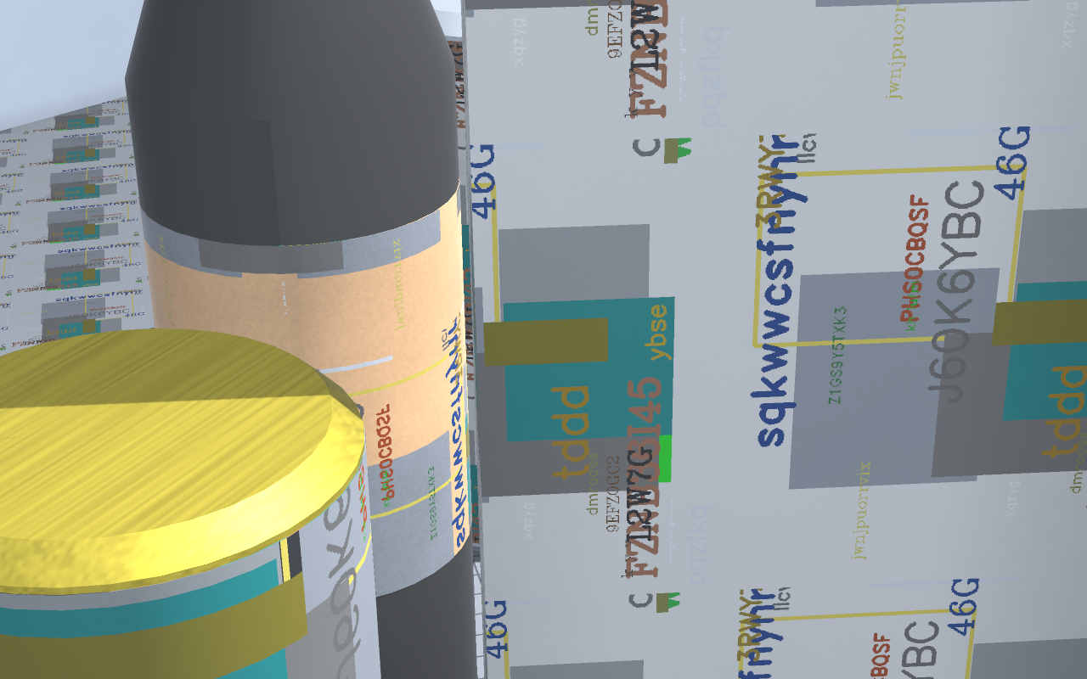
Of the surface at (x=353, y=213) and the surface at (x=473, y=165), the camera is closer to the surface at (x=473, y=165).
The z-distance from the camera to the surface at (x=978, y=466) is 26.6 cm.
When the surface at (x=476, y=636) and the surface at (x=1054, y=386) are compared by distance to the camera, the closer is the surface at (x=1054, y=386).
The depth at the surface at (x=576, y=645) is 27.6 cm.
